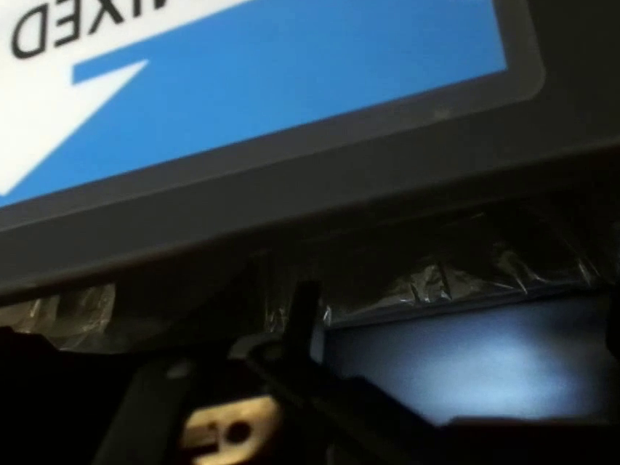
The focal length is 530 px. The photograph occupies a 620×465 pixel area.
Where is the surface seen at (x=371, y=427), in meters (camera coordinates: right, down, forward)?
(0.010, 0.031, 0.084)

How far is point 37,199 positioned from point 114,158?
0.03m

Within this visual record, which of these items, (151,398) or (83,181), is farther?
(83,181)

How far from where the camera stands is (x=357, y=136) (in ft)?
0.40

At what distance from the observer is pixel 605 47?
0.10m

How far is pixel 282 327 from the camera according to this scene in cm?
55.0

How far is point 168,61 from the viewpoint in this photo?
14.7 cm

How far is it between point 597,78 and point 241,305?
45.1 cm

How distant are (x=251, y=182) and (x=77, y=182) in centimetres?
5.4

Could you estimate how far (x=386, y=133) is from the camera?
0.12 meters

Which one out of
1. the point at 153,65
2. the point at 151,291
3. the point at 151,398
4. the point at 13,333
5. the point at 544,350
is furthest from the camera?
the point at 544,350

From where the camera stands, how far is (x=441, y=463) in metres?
0.07

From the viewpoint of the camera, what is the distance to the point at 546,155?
0.339 feet

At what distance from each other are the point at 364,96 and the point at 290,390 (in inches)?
2.60

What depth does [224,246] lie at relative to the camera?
136 millimetres

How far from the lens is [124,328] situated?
399 mm

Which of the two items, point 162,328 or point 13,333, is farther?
point 162,328

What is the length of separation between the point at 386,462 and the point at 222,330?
43.9cm

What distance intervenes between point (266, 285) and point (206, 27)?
0.43 m

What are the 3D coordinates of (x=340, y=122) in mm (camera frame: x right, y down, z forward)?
(7, -25, 123)

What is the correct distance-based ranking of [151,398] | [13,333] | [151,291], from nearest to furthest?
[151,398]
[13,333]
[151,291]

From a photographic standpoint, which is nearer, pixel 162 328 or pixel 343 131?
pixel 343 131

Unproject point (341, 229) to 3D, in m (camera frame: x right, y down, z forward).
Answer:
(0.008, -0.001, 0.128)
